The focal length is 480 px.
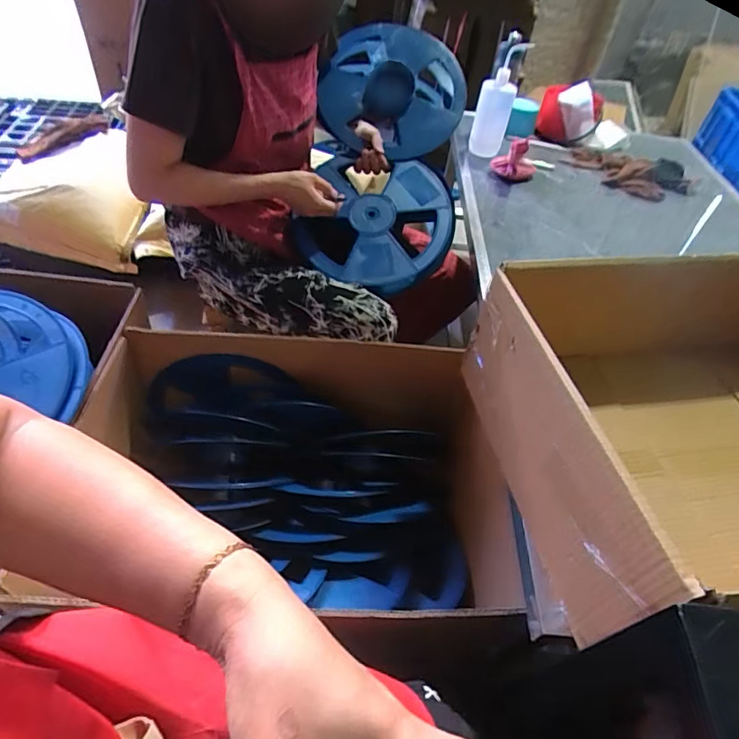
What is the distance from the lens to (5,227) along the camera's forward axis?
1355mm

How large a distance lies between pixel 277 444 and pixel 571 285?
543 millimetres

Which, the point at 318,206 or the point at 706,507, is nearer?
the point at 706,507

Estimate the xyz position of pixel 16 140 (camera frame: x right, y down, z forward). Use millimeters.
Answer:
(-1238, -802, 1691)

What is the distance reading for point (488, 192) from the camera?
4.296ft

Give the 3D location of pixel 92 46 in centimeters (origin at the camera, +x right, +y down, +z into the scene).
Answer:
(-109.5, -127.8, 190.6)

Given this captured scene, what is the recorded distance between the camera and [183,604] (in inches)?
8.91

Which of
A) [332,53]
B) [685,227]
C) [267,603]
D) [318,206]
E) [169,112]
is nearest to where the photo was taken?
[267,603]

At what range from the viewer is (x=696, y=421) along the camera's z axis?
0.739 metres

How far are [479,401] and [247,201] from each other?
585 millimetres

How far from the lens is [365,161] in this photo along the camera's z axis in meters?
1.041

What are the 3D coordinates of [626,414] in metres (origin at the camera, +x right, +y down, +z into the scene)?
(0.390, 0.069, 0.732)

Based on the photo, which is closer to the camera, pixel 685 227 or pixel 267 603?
pixel 267 603

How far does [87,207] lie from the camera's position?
1308mm

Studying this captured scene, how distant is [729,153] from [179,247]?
2.492 metres

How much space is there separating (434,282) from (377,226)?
0.192m

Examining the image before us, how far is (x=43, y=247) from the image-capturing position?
1.364 m

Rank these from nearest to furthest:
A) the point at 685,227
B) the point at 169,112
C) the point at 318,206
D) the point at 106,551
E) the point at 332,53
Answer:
1. the point at 106,551
2. the point at 169,112
3. the point at 318,206
4. the point at 332,53
5. the point at 685,227

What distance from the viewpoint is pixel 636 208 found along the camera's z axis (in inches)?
49.57

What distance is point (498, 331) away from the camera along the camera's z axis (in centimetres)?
63.1

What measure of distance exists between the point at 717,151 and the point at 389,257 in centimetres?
221.6

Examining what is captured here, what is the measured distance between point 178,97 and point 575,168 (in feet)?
3.562
